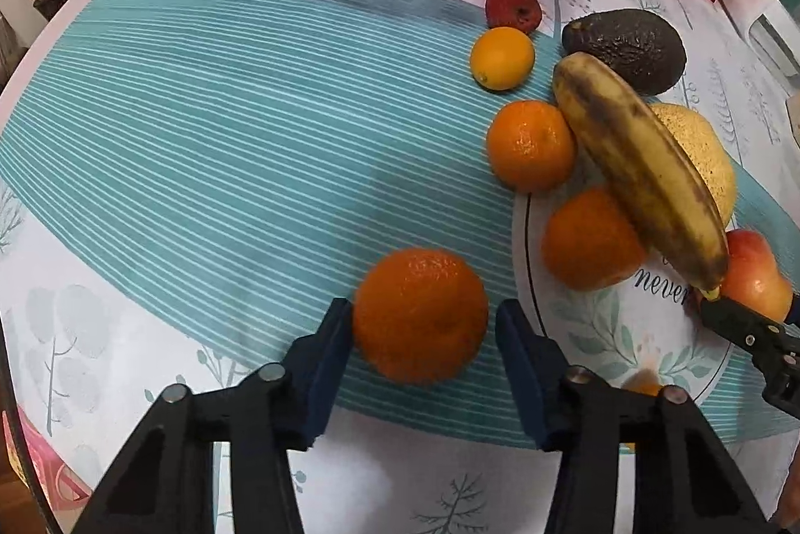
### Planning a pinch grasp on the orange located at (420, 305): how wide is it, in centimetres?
4.2 cm.

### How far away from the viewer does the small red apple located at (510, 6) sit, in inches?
6.2 in.

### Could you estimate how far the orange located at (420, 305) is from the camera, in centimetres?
9.6 cm.

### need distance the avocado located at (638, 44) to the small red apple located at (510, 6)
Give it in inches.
2.9 in.

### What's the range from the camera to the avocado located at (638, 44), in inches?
5.6 in.

